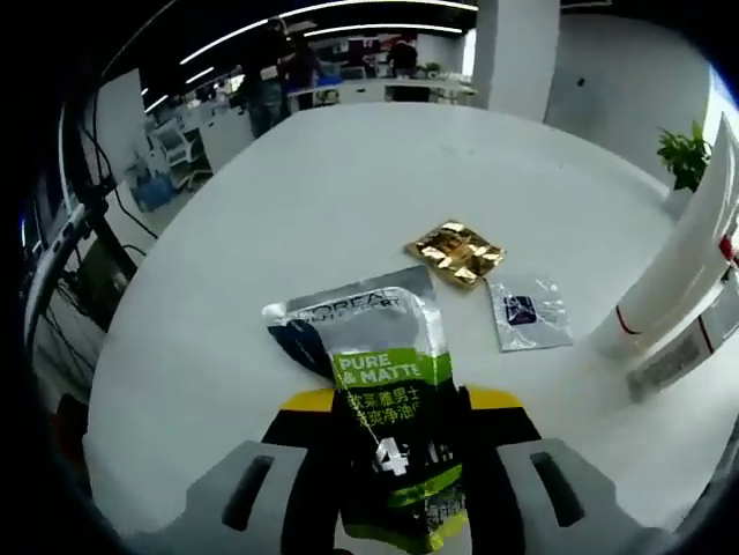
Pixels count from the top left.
The distance from the camera to the white bench at pixel (289, 220) is 22.6 cm.
Between the gold foil sachet at pixel (457, 252) and the spot at (237, 106), the lens is nearest to the gold foil sachet at pixel (457, 252).
Relative to the spot at (458, 333), the spot at (461, 177) is further back by 13.6 cm.
The depth of the spot at (260, 104) is 139.5 cm.
